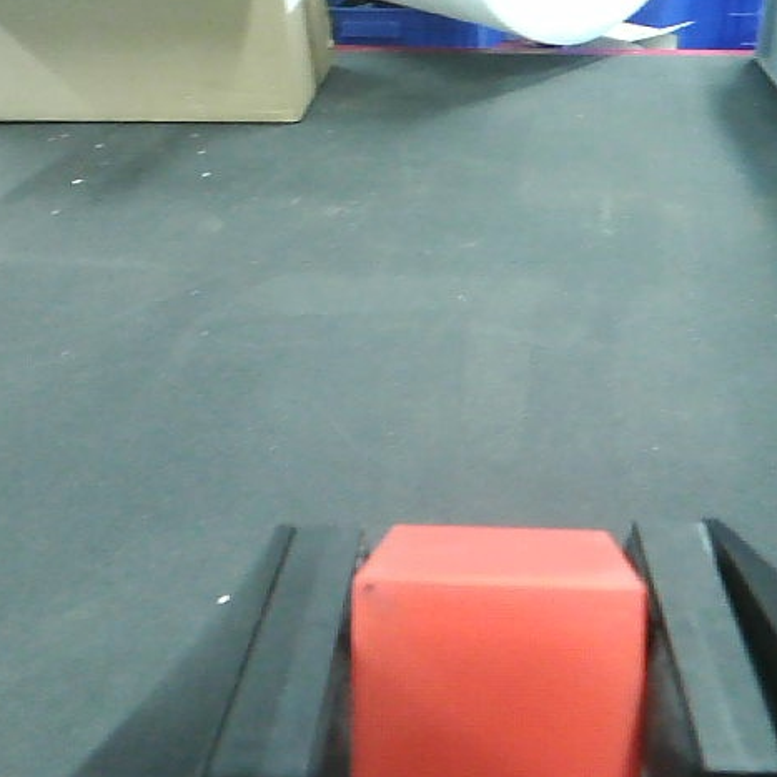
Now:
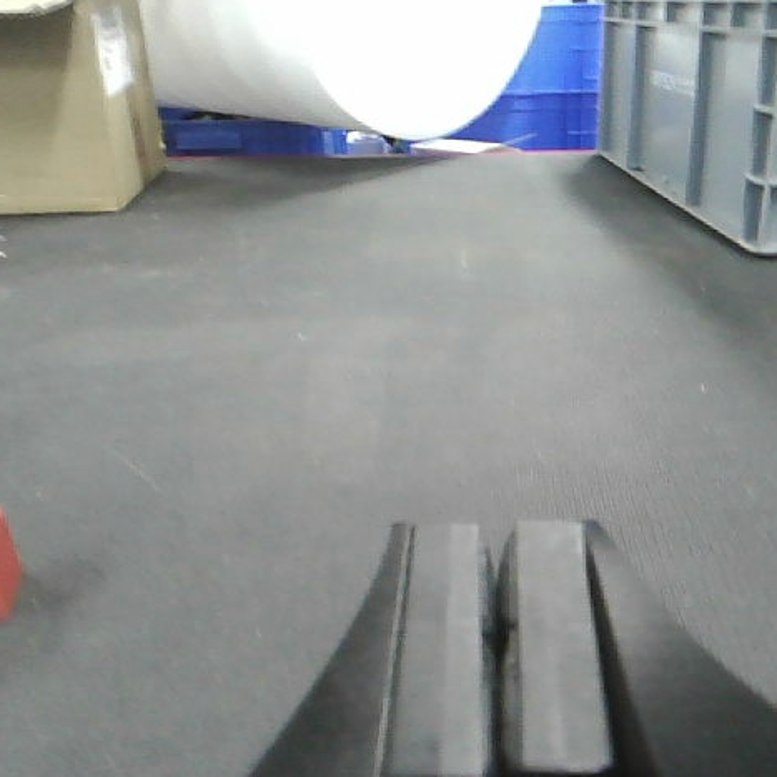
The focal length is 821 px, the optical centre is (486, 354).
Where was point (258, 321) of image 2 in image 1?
[424, 275]
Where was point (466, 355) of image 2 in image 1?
[601, 330]
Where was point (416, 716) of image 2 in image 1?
out of view
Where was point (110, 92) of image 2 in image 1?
[290, 8]
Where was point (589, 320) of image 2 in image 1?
[717, 295]
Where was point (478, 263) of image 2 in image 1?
[620, 214]
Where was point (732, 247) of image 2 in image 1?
out of view
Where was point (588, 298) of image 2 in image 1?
[719, 268]
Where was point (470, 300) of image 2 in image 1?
[609, 262]
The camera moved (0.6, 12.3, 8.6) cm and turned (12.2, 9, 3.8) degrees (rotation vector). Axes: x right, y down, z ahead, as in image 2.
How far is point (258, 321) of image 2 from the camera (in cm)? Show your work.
Match in image 1: (424, 275)
Lens distortion: small
Corrected for the turn = (424, 275) rotated by (-12.2, -9, -3.8) degrees = (291, 460)
Shift in y = 460 − 321 = 139 px
Pixels from centre = 460 − 354 = 106 px
Depth = (focal length × move down − pixels from centre × move ahead) ÷ shift = (821 × 12.3 − 106 × 8.6) ÷ 139 = (10098.3 − 911.6) ÷ 139 = 9186.7 ÷ 139 = 66.1 cm
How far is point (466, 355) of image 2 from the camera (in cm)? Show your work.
Match in image 1: (601, 330)
Lens distortion: small
Corrected for the turn = (601, 330) rotated by (-12.2, -9, -3.8) degrees = (476, 503)
Shift in y = 503 − 355 = 148 px
Pixels from centre = 503 − 354 = 149 px
Depth = (focal length × move down − pixels from centre × move ahead) ÷ shift = (821 × 12.3 − 149 × 8.6) ÷ 148 = (10098.3 − 1281.4) ÷ 148 = 8816.9 ÷ 148 = 59.6 cm
